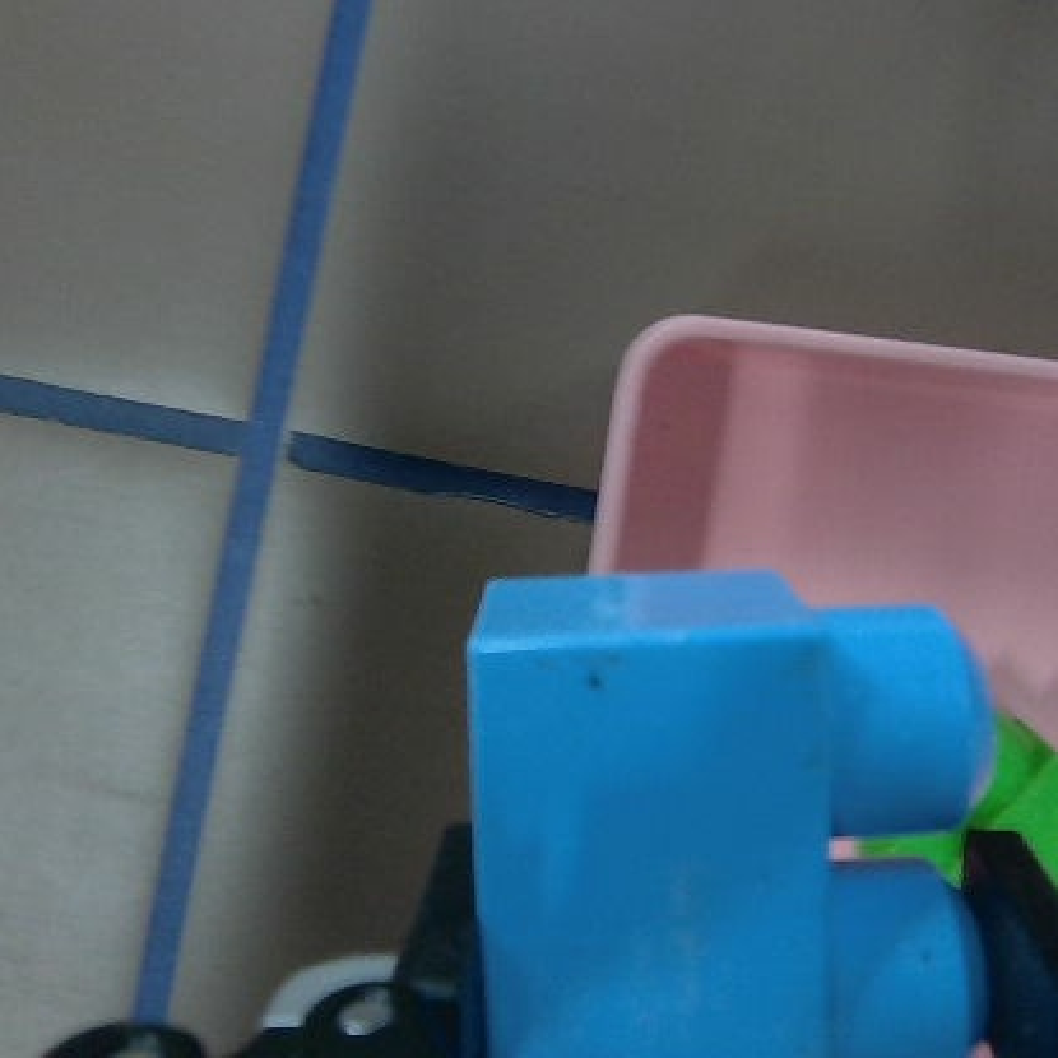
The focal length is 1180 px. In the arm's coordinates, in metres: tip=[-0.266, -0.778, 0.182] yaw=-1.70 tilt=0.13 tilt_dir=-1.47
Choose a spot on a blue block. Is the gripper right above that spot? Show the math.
Blue block: pixel (664, 753)
Spot straight below the gripper: (748, 874)
Error right in the picture ≈ -0.015 m
Error up in the picture ≈ 0.029 m
Picture right, in the arm's axes = (cos(yaw), sin(yaw)) = (cos(-1.70), sin(-1.70)) = (-0.129, -0.992)
Picture up, in the arm's axes = (-sin(yaw), cos(yaw)) = (0.992, -0.129)
Move = error right · picture right + error up · picture up = -0.015 · (-0.129, -0.992) + 0.029 · (0.992, -0.129) = (0.031, 0.011) m
New position = tip + move = (-0.266, -0.778) + (0.031, 0.011) = (-0.235, -0.767) m
Distance to move = √(0.031² + 0.011²) = 0.033 m
Lined up (within 0.02 m)? 0.033 ≥ 0.02, so no
